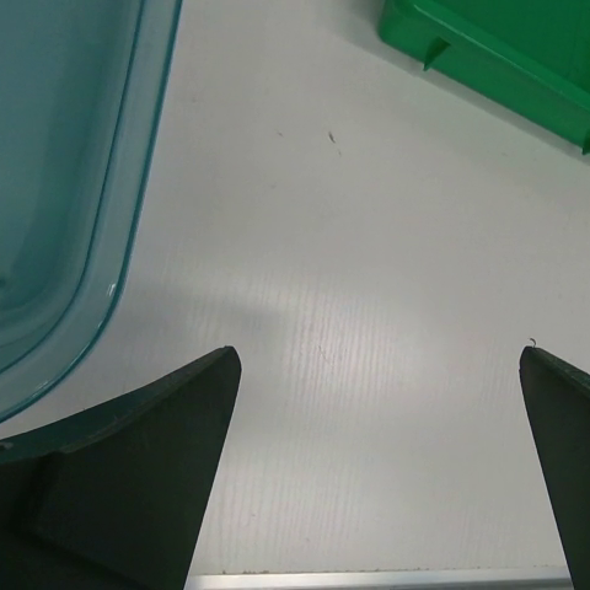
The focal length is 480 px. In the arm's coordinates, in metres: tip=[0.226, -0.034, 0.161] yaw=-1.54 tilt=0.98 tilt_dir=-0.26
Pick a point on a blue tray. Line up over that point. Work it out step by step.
Blue tray: pixel (78, 68)
Spot straight below the gripper: (264, 342)
Gap right in the image ≈ -0.099 m
Gap up in the image ≈ 0.148 m
Image right, in the arm's axes = (cos(yaw), sin(yaw)) = (cos(-1.54), sin(-1.54)) = (0.031, -1.000)
Image up, in the arm's axes = (-sin(yaw), cos(yaw)) = (1.000, 0.031)
Move = gap right × image right + gap up × image up = -0.099 × (0.031, -1.000) + 0.148 × (1.000, 0.031) = (0.145, 0.104) m
New position = tip + move = (0.226, -0.034) + (0.145, 0.104) = (0.371, 0.070) m
Length of the move = √(0.145² + 0.104²) = 0.178 m
Lined up to begin with (within 0.02 m)? 0.178 ≥ 0.02, so no
